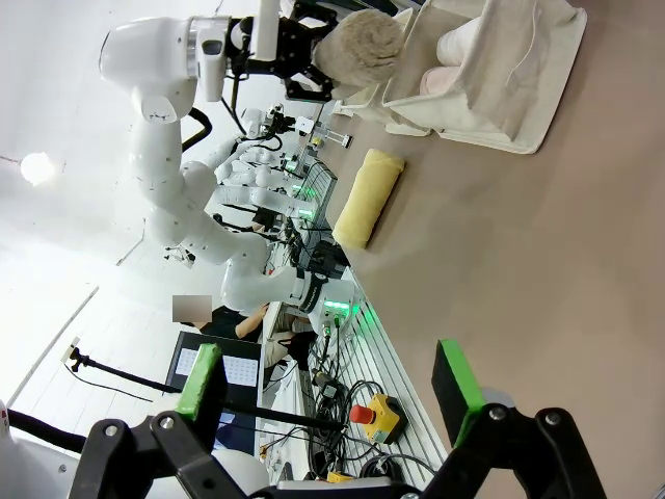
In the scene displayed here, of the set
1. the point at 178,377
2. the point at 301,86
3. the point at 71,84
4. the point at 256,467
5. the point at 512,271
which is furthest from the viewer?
the point at 71,84

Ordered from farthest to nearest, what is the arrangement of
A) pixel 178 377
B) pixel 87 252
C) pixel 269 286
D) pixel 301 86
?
pixel 87 252 > pixel 178 377 > pixel 269 286 > pixel 301 86

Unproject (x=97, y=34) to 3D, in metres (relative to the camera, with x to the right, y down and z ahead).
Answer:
(-2.957, -2.774, 3.474)

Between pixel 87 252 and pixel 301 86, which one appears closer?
pixel 301 86

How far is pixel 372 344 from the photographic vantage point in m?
0.952

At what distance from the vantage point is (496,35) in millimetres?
322

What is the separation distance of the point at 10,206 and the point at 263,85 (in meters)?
3.850

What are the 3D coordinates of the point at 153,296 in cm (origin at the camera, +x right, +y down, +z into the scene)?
(-216.5, 49.1, 418.3)

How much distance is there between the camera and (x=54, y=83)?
11.432 feet

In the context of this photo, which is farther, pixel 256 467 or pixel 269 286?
pixel 269 286

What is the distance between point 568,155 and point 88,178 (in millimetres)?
5099

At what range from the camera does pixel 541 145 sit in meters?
0.376

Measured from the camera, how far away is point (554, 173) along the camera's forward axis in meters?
0.348

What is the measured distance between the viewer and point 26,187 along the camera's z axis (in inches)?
148.38

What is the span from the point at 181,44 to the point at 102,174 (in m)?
4.687

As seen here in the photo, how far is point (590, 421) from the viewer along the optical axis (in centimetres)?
22.6

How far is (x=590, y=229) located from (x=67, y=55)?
539.5 centimetres

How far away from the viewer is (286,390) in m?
1.458

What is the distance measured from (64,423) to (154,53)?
9.695 feet

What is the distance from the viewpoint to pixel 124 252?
14.884 ft

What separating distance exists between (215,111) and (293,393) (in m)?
3.885

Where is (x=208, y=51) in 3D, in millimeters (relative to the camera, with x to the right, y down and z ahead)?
(-144, -236, 375)

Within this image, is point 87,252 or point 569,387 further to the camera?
point 87,252
